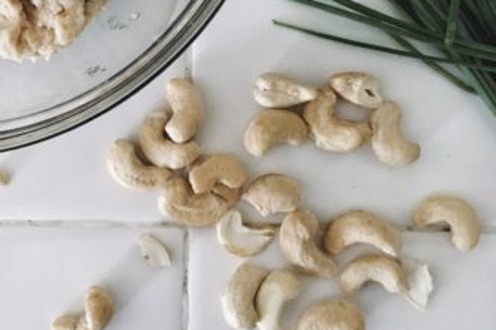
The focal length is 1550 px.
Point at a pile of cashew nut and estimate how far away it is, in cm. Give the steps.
Location: (282, 196)
Edge pixels: (142, 125), (431, 277)
Span in the image = sqrt((431 - 142)^2 + (277 - 125)^2) = 327 px
Real span: about 10.7 cm
Distance from the camera = focal length * real span / span in the image = 1550 * 10.7 / 327 = 50.7 cm
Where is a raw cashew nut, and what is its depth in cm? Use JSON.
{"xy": [276, 303], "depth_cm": 50.9}
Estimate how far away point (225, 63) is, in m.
0.52
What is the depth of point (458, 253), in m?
0.52
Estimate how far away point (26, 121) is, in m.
0.46
